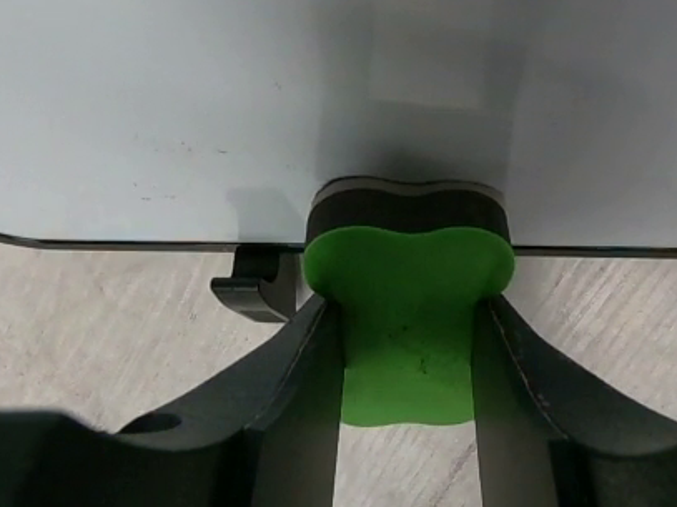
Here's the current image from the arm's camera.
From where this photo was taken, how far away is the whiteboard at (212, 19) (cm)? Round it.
Approximately 10 cm.

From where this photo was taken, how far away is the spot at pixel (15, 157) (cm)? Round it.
Approximately 15 cm.

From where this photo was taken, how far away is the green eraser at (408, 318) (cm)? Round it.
Approximately 14 cm.

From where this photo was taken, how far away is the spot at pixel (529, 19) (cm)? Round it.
Approximately 9 cm.

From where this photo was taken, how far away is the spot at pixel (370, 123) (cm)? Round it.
Approximately 12 cm.

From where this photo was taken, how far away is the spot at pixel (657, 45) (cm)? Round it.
Approximately 9 cm.

